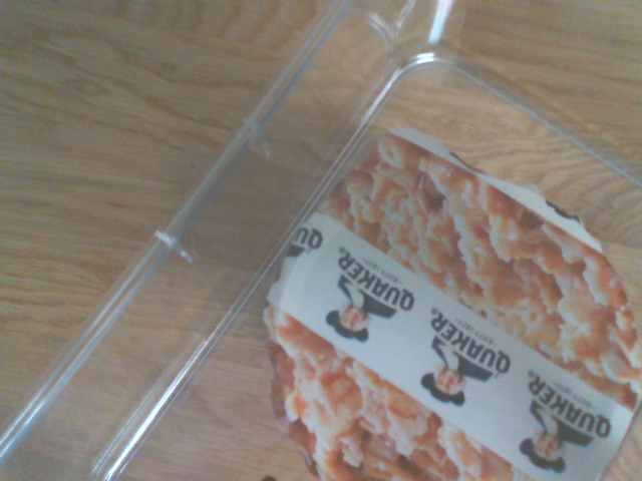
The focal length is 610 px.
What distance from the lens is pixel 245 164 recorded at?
0.243 metres

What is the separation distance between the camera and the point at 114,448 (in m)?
0.221

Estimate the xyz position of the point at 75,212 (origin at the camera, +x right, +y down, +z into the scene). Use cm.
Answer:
(-9.5, -0.8, 23.6)

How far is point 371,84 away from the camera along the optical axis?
9.95 inches

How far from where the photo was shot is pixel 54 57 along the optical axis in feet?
0.807

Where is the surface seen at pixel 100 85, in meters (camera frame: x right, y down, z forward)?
(-0.089, -0.060, 0.245)

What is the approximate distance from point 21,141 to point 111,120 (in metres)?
0.035

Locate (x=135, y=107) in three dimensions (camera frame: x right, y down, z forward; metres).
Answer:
(-0.074, -0.051, 0.244)

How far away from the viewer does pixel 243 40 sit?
25.2 centimetres

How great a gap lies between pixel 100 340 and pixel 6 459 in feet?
0.173

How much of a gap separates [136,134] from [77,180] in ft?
0.095

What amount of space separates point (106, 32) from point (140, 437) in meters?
0.159

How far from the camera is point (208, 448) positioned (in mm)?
222

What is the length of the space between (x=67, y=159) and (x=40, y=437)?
104 mm

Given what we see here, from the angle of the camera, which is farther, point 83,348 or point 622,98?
point 622,98

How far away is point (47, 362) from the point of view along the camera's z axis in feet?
0.734

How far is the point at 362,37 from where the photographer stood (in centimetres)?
25.6

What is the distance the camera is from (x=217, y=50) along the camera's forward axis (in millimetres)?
250
